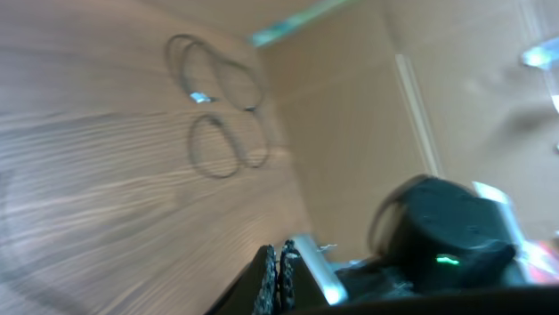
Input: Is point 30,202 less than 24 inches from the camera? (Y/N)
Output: Y
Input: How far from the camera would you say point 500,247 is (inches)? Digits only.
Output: 6.6
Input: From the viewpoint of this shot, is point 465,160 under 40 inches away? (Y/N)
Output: Y
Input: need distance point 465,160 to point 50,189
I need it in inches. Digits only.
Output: 37.6
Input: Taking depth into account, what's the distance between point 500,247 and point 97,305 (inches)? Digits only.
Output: 18.7
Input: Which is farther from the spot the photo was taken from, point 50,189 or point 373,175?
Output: point 373,175
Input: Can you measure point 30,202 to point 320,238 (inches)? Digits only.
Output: 33.6
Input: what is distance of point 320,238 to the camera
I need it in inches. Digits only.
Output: 41.1
